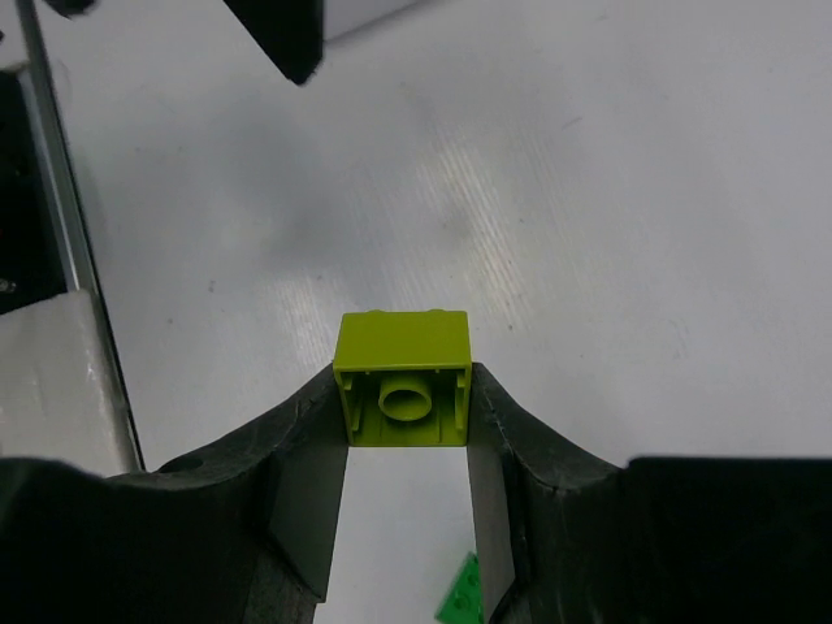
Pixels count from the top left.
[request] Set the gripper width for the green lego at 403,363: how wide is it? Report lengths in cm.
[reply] around 3.3 centimetres
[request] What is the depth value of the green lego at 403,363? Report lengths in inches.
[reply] around 4.6 inches
